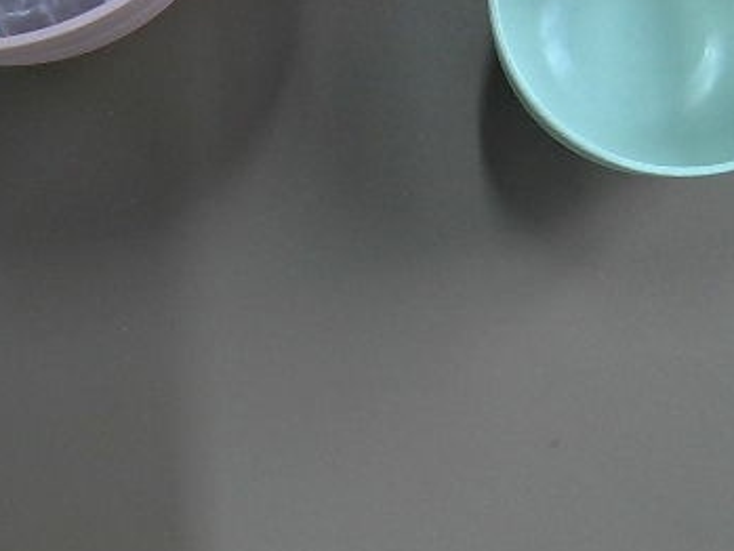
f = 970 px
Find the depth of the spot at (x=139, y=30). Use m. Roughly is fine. 0.40
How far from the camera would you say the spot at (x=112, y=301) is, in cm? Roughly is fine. 39
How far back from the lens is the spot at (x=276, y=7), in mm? 402
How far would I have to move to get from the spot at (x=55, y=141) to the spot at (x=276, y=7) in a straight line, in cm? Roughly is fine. 10
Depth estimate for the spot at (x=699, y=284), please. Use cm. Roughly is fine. 40
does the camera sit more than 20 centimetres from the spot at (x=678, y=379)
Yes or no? Yes.
